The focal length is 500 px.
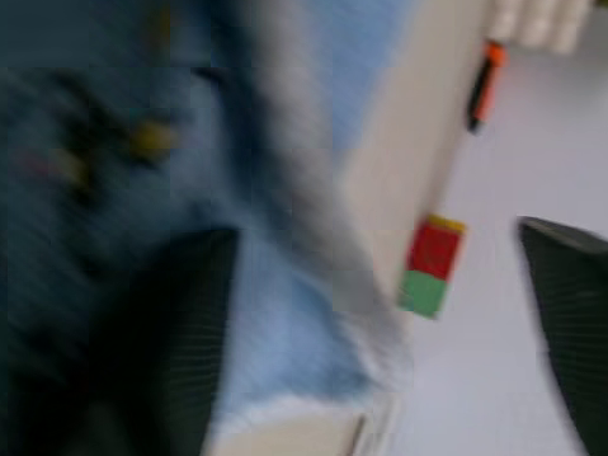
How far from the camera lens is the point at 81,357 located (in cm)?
6.3

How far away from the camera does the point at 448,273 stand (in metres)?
0.461

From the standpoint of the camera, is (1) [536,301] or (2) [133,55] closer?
(2) [133,55]

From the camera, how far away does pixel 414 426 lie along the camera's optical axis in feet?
1.947

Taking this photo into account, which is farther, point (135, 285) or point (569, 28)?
point (569, 28)

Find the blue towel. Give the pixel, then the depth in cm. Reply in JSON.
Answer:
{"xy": [90, 122], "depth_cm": 6.5}

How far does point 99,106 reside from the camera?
0.214ft

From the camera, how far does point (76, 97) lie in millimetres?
62

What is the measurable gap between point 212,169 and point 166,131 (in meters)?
0.013

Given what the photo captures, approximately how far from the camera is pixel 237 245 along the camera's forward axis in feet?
0.286

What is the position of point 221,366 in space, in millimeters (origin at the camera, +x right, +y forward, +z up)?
(-13, 83, -22)

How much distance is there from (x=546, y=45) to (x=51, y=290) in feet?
1.582

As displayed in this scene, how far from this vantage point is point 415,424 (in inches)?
23.34

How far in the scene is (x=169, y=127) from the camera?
76 millimetres

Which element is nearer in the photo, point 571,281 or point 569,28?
point 571,281

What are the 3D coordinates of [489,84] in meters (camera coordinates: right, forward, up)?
(0.207, 0.546, 0.160)

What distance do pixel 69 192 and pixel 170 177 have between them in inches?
0.72
